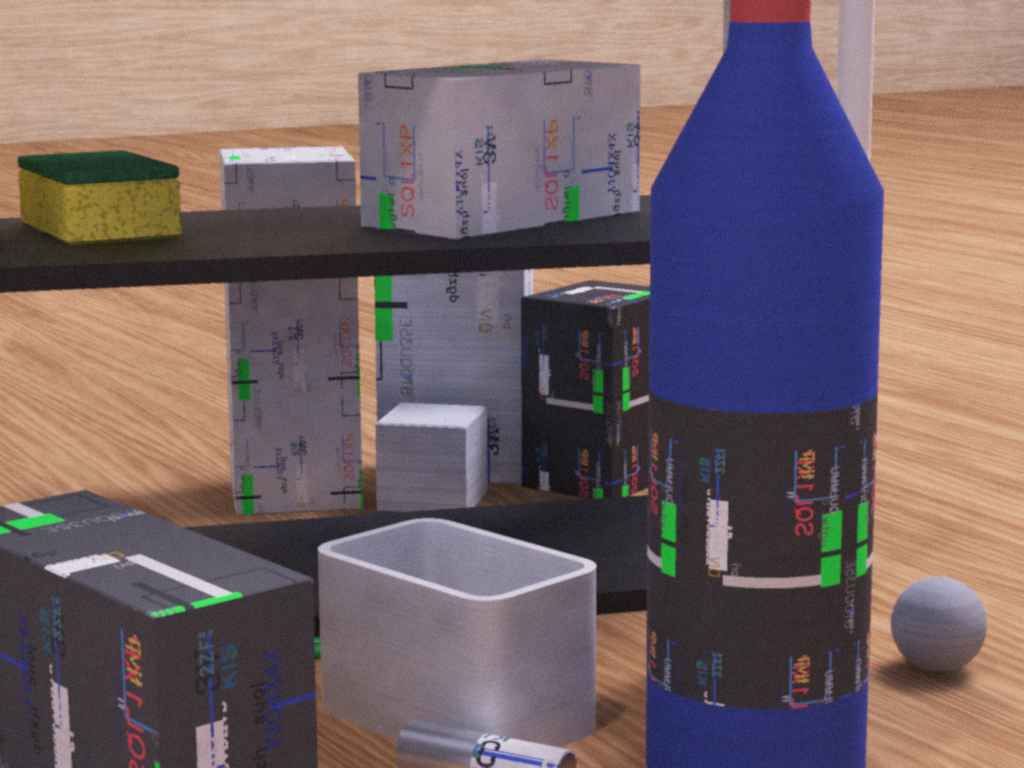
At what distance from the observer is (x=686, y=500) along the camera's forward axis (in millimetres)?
796

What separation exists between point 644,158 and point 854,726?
227.3 cm

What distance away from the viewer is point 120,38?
3.372m

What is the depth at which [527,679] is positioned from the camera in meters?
0.848

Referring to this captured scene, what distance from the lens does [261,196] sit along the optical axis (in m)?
1.176

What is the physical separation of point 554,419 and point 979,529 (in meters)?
0.253

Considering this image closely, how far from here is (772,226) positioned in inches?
29.93

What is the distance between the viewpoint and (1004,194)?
2620 millimetres

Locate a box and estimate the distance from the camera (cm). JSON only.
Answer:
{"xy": [292, 350], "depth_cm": 119.7}

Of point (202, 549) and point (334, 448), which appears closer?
point (202, 549)

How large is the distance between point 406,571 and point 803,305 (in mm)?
256

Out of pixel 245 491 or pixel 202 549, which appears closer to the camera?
pixel 202 549

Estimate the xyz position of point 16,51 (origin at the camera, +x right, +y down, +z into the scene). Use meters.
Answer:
(-0.772, -0.518, 3.291)

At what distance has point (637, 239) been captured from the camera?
1.007 m

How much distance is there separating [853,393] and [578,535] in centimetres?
36.5

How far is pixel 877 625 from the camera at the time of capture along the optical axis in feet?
3.336

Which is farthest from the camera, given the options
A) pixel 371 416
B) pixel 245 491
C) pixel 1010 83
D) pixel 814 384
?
pixel 1010 83

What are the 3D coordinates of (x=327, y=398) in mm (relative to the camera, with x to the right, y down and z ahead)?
(-105, 8, 1207)
